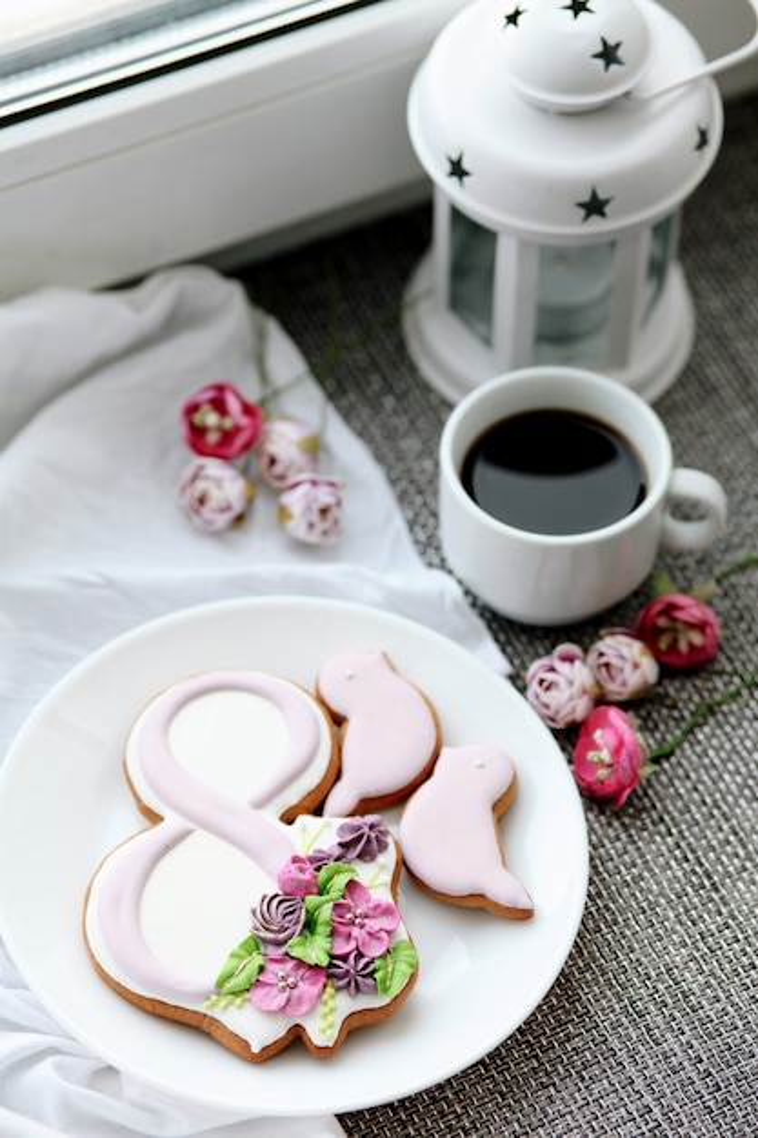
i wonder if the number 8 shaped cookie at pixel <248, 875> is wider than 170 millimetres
no
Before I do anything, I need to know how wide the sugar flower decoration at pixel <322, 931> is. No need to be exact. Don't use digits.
forty-nine millimetres
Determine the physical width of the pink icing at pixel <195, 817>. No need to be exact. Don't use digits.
fifty-three millimetres
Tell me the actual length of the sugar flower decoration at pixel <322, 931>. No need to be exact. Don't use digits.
seventy-two millimetres
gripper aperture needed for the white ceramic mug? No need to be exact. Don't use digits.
eighty-four millimetres
